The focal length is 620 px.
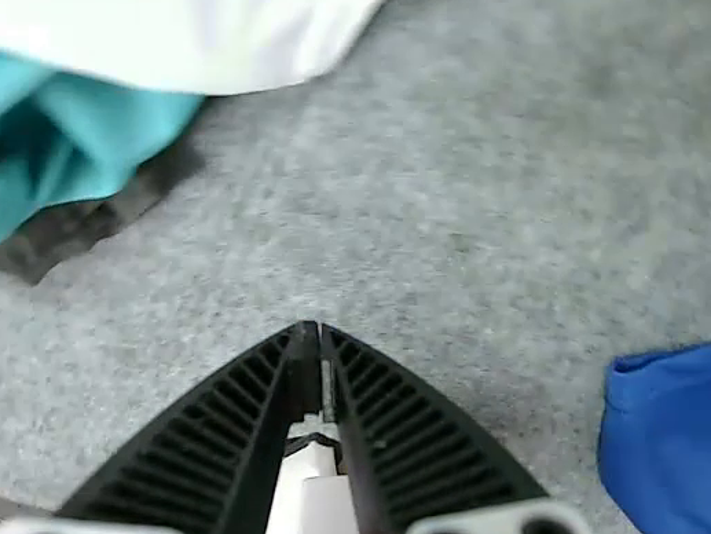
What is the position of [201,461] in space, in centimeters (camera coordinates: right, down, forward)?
(-2.3, 2.8, 9.3)

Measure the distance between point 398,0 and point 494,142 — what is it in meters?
0.054

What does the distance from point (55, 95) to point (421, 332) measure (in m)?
0.146

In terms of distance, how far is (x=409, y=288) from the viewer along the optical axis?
0.748 feet

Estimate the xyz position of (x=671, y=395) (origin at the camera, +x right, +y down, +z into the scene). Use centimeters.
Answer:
(11.9, 4.8, 24.2)

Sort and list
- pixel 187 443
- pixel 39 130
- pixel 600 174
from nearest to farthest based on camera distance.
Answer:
1. pixel 187 443
2. pixel 39 130
3. pixel 600 174

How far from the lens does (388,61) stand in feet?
0.621

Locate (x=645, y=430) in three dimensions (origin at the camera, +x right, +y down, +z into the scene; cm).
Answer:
(11.1, 6.2, 24.6)

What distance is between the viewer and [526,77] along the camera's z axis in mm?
193

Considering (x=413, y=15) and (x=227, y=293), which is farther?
(x=227, y=293)

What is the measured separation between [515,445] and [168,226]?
0.165 metres

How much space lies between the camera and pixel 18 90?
0.144 meters

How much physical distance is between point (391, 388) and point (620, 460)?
0.180m

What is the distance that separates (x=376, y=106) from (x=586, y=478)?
0.185 metres

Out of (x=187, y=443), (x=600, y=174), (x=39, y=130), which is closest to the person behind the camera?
(x=187, y=443)

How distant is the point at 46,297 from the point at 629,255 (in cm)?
21.0

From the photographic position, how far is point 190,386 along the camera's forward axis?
249 millimetres

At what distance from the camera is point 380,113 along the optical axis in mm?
197

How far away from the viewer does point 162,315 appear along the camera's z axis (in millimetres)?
233

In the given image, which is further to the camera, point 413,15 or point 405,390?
point 413,15

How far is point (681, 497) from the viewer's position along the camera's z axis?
250mm

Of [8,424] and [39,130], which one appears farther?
[8,424]

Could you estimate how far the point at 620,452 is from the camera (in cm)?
25.2
